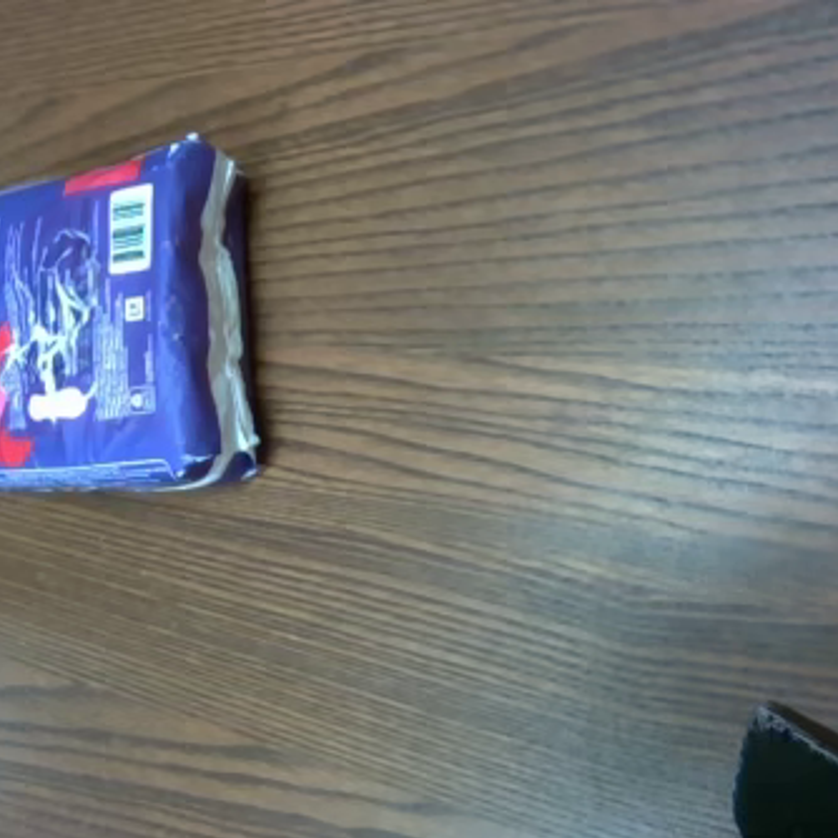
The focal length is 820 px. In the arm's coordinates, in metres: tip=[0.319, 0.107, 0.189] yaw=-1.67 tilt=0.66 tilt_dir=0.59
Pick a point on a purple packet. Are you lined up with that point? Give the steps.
Purple packet: at (104, 252)
Spot straight below the gripper: (605, 585)
Offset right in the picture ≈ -0.171 m
Offset up in the picture ≈ 0.122 m
Picture right, in the arm's axes = (cos(yaw), sin(yaw)) = (cos(-1.67), sin(-1.67)) = (-0.099, -0.995)
Picture up, in the arm's axes = (-sin(yaw), cos(yaw)) = (0.995, -0.099)
Move = offset right × picture right + offset up × picture up = -0.171 × (-0.099, -0.995) + 0.122 × (0.995, -0.099) = (0.138, 0.158) m
Target = tip + move = (0.319, 0.107) + (0.138, 0.158) = (0.457, 0.265) m
Length of the move = √(0.138² + 0.158²) = 0.210 m
Lined up (within 0.02 m)? 0.210 ≥ 0.02, so no
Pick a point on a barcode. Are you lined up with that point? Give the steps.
Barcode: at (131, 199)
Spot straight below the gripper: (605, 585)
Offset right in the picture ≈ -0.160 m
Offset up in the picture ≈ 0.141 m
Picture right, in the arm's axes = (cos(yaw), sin(yaw)) = (cos(-1.67), sin(-1.67)) = (-0.099, -0.995)
Picture up, in the arm's axes = (-sin(yaw), cos(yaw)) = (0.995, -0.099)
Move = offset right × picture right + offset up × picture up = -0.160 × (-0.099, -0.995) + 0.141 × (0.995, -0.099) = (0.156, 0.145) m
Target = tip + move = (0.319, 0.107) + (0.156, 0.145) = (0.475, 0.252) m
Length of the move = √(0.156² + 0.145²) = 0.213 m
Lined up (within 0.02 m)? 0.213 ≥ 0.02, so no
